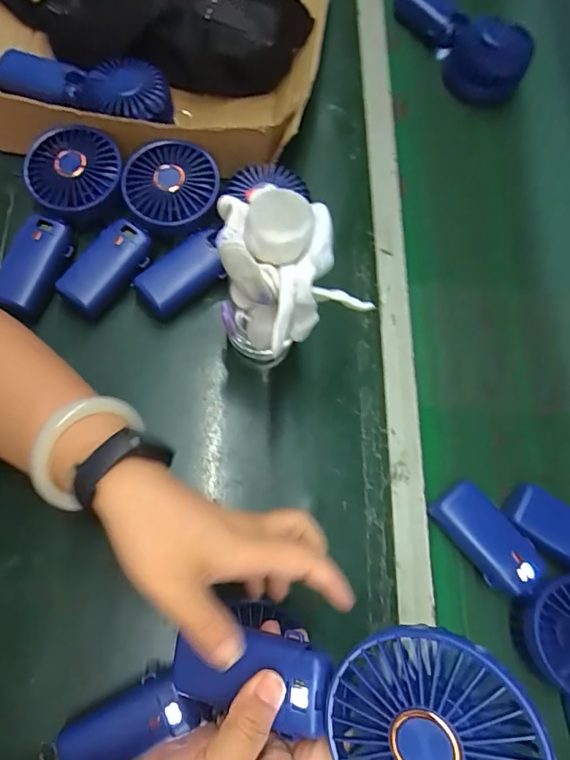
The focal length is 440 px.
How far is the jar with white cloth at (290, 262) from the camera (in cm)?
33.6
